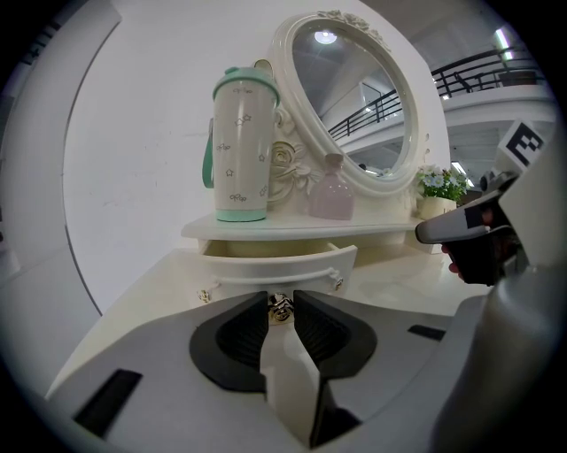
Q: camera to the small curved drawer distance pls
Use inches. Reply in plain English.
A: The camera's distance to the small curved drawer comes out to 4.0 inches.
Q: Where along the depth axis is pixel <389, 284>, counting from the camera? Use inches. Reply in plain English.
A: In camera coordinates, pixel <389, 284> has a depth of 7.0 inches.
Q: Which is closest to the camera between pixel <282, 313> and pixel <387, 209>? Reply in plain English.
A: Depth-wise, of pixel <282, 313> and pixel <387, 209>, the nearer is pixel <282, 313>.
